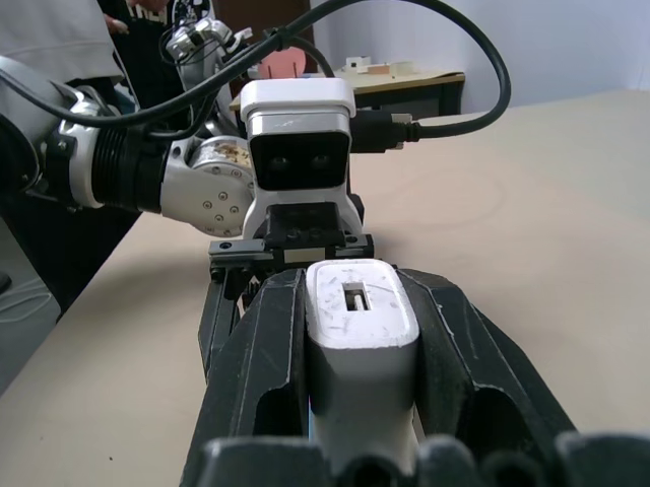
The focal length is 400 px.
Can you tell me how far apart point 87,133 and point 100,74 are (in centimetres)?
81.7

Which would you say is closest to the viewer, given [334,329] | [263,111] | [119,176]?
[334,329]

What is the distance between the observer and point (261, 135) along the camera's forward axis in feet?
0.520

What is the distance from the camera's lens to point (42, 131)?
23.8cm

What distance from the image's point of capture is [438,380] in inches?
2.60

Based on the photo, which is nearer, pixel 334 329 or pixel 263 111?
pixel 334 329

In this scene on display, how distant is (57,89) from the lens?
0.250m

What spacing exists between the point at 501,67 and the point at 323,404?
0.645ft

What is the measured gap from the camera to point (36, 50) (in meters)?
0.804

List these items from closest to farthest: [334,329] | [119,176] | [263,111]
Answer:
[334,329] → [263,111] → [119,176]

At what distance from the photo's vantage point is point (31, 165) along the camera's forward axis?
0.236 metres

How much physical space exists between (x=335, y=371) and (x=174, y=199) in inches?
8.69

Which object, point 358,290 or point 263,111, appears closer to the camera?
point 358,290

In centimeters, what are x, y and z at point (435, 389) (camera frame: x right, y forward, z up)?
(1.9, 6.7, -2.5)

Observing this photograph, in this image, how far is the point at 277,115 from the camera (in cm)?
16.0

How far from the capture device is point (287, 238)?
18.0cm

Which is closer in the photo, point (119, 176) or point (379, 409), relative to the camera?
point (379, 409)

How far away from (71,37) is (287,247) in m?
0.968

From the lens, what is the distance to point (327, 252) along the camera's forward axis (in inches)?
7.25

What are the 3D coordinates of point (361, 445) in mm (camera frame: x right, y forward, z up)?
(9, 82, -42)

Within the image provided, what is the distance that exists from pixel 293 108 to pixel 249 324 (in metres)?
0.116

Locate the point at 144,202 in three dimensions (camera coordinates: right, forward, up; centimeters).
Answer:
(-11.5, 26.3, 2.7)

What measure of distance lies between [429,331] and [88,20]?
1099mm
